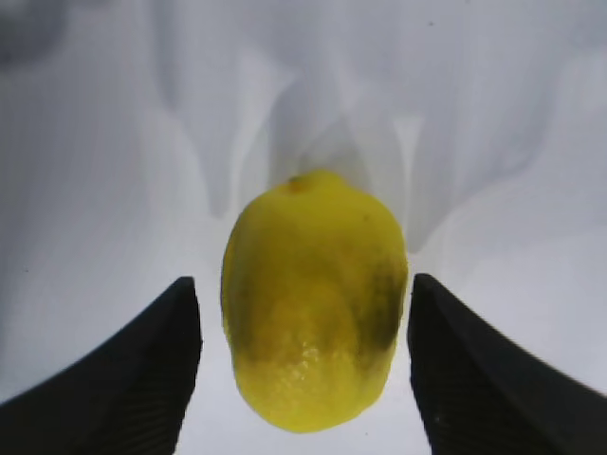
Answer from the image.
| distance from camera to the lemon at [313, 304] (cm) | 10.5 |
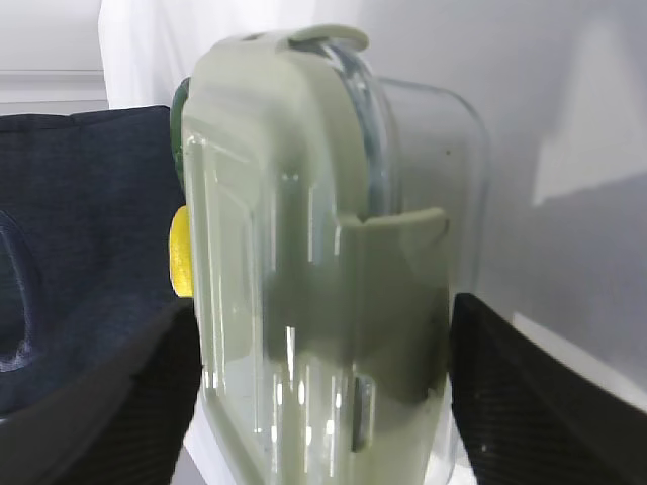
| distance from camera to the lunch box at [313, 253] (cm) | 9.4 |
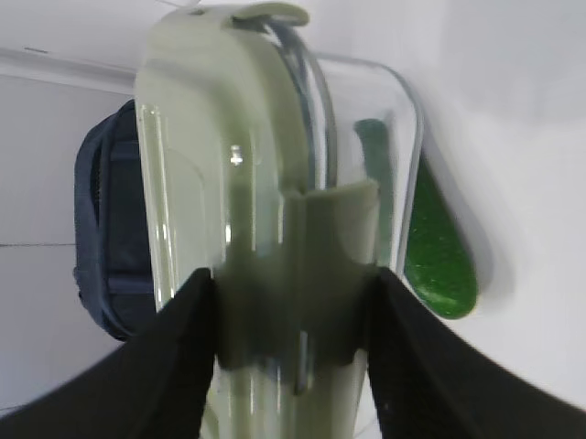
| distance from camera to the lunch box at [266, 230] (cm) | 9.1 |
